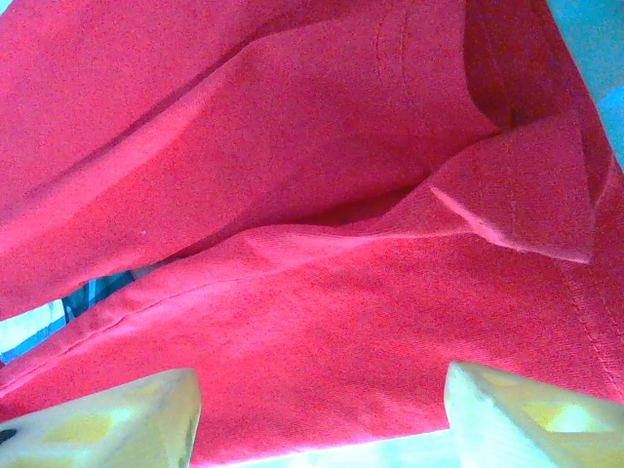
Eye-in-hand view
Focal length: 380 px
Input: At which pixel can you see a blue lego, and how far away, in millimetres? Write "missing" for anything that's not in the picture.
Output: missing
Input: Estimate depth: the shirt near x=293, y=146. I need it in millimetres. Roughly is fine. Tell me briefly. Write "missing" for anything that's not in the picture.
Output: I'd estimate 134 millimeters.
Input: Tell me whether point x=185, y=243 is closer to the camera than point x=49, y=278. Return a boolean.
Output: true
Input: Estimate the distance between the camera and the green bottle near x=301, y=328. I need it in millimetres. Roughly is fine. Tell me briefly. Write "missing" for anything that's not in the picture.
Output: missing
